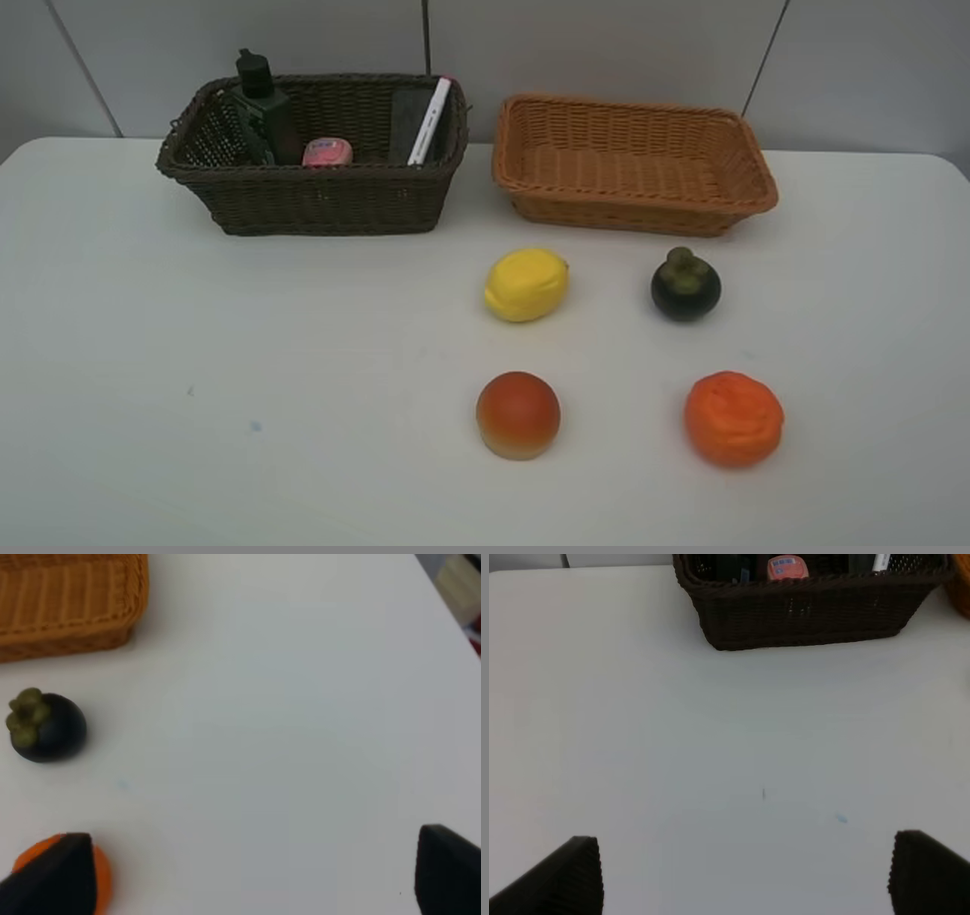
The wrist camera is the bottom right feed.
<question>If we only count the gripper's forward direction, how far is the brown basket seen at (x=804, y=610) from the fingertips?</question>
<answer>approximately 25.6 cm</answer>
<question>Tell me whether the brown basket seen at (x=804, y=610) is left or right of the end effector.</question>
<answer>right</answer>
